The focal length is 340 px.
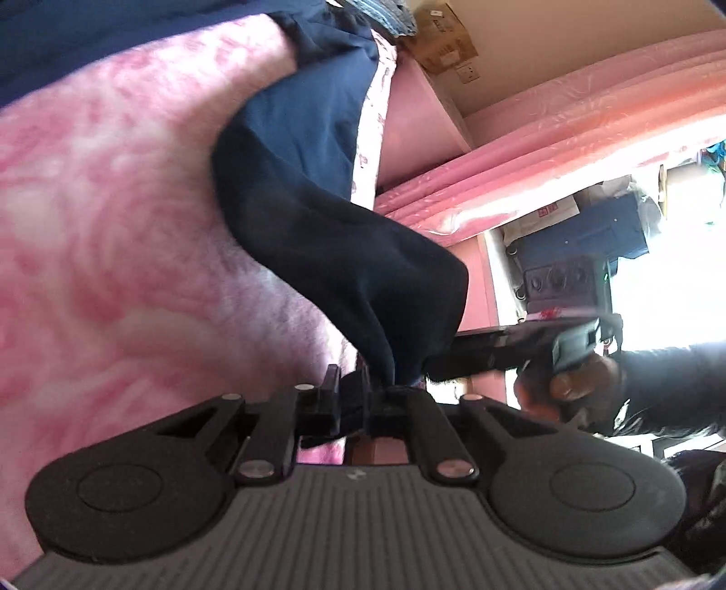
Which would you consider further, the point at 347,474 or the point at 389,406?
the point at 389,406

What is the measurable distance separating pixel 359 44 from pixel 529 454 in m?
0.572

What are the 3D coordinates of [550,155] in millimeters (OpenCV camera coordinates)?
(508, -377, 751)

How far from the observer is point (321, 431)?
0.323 ft

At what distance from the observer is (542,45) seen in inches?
34.66

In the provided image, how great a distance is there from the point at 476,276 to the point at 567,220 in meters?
0.509

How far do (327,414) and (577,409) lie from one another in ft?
0.629

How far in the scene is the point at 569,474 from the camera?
0.052m

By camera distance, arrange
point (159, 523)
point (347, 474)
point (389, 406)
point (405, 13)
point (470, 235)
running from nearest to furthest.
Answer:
point (159, 523) → point (347, 474) → point (389, 406) → point (405, 13) → point (470, 235)

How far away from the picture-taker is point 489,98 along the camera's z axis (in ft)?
3.722

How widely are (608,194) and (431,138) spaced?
2.359ft

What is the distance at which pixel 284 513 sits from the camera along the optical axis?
0.159ft

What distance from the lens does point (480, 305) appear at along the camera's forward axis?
871 mm

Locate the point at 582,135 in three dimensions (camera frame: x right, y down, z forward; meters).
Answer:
(0.604, -0.438, 0.701)

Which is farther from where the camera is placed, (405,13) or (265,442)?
(405,13)

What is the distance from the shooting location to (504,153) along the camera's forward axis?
2.728ft

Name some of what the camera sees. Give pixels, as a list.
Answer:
- dark navy fabric trousers (318, 213)
- pink rose-patterned blanket (114, 227)

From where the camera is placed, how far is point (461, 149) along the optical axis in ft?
3.188
